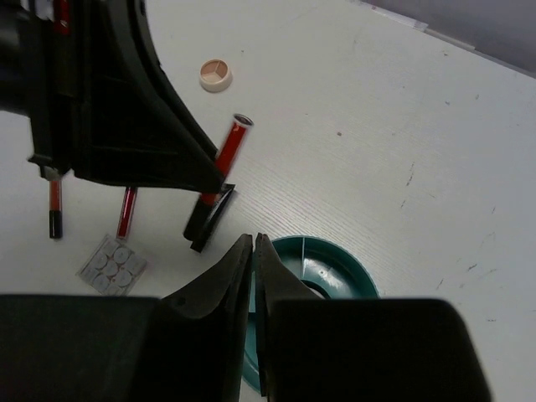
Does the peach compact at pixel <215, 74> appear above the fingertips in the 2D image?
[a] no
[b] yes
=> b
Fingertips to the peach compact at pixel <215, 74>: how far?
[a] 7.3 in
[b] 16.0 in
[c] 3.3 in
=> b
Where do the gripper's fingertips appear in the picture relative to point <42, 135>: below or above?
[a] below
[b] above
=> a
